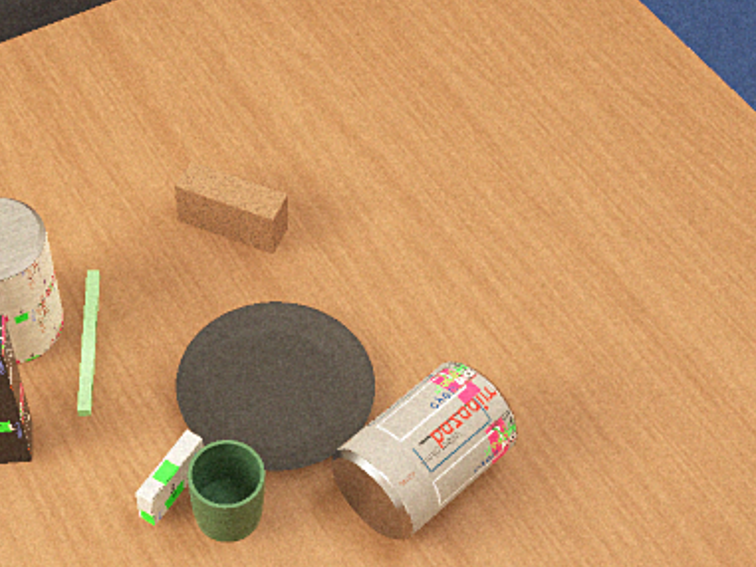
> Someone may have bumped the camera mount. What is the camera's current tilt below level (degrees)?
53 degrees
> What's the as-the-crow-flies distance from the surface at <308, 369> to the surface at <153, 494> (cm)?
16 centimeters
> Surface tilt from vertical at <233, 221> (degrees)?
0 degrees
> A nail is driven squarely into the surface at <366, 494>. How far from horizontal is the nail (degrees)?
0 degrees
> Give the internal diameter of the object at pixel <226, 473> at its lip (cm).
5 centimeters
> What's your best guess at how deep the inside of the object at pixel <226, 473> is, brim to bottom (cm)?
5 centimeters
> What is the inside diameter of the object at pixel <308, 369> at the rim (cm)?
14 centimeters
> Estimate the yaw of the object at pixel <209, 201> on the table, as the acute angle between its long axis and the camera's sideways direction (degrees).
22 degrees
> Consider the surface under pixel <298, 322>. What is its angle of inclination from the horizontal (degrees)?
21 degrees
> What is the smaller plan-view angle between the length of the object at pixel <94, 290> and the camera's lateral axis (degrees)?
86 degrees
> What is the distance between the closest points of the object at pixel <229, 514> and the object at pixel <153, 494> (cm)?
1 centimeter
